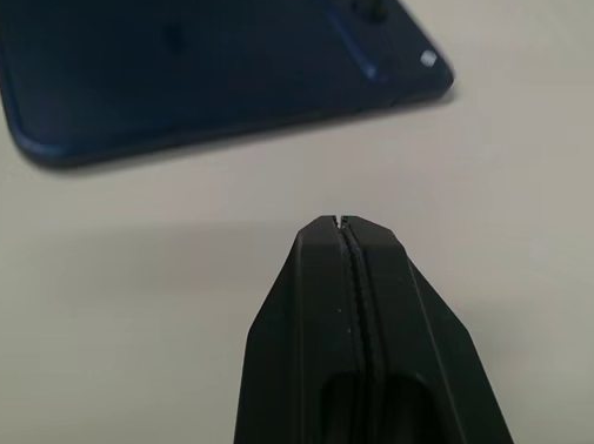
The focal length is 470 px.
1. Who is nearer to the camera, the point at (371, 409) or the point at (71, 150)?
the point at (371, 409)
2. Distance of the point at (41, 150) from the lens in millimetres?
126 mm
3. When you look at this picture and think about how far things are from the camera, which would you say is nearer, the point at (280, 313) or the point at (393, 113)?
the point at (280, 313)
4. How far would I have to move to get from the point at (325, 317) to the point at (122, 153) in a straight line in millimetres?
95 mm
5. What's the camera depth reading for the point at (122, 153) in millimetres?
135 mm
6. Length of the straight line joining the point at (71, 150) and the point at (371, 409) in millimetres?
109 mm
7. How far is the point at (393, 113) to the point at (41, 150) in millimetres?
117 mm
8. What's the distance from my viewpoint to the point at (325, 317) in millimetres?
66 mm
